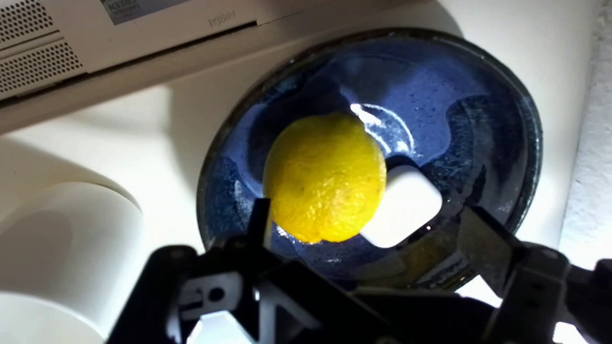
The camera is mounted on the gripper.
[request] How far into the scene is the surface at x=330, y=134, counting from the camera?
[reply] I'd estimate 0.179 meters.
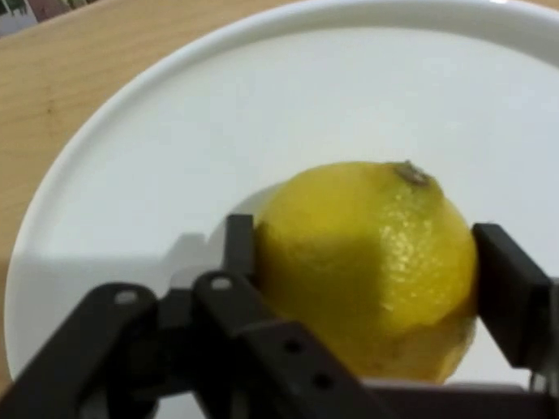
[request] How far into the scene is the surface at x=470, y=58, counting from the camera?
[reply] I'd estimate 0.181 meters.
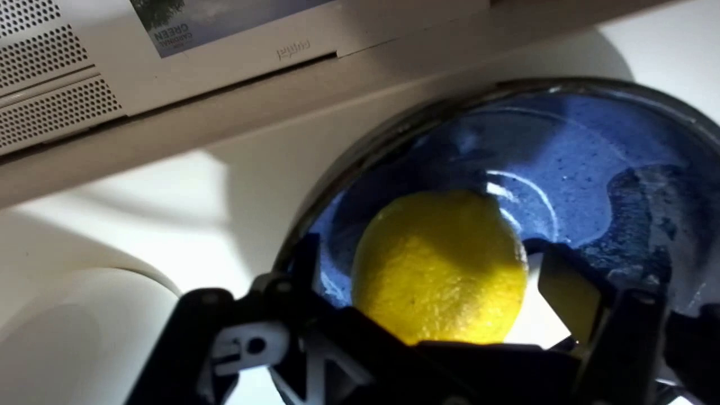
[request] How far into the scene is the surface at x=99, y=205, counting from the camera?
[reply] I'd estimate 0.196 meters.
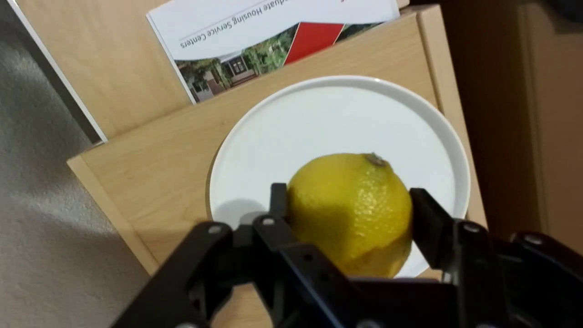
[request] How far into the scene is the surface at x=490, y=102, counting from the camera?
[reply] I'd estimate 0.383 meters.
